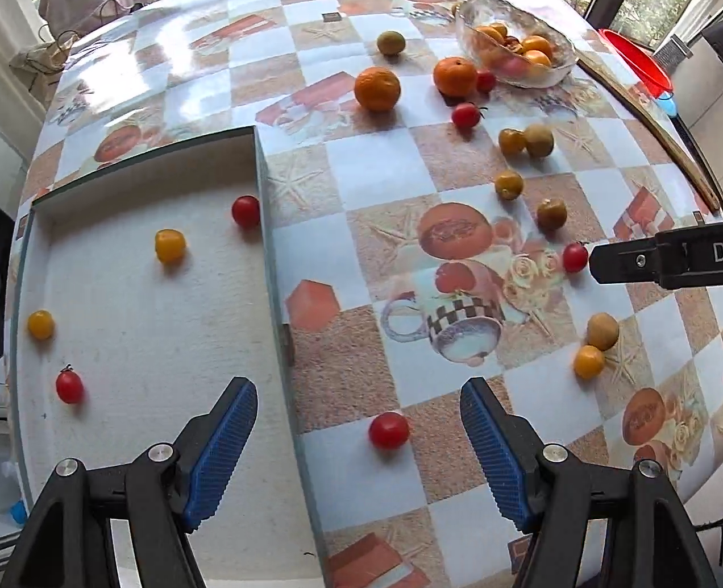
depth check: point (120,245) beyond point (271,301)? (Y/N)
Y
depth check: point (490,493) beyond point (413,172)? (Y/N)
N
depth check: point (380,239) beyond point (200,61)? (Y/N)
N
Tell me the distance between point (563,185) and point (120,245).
Looks like 341 mm.
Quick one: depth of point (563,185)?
I'd estimate 238 mm.
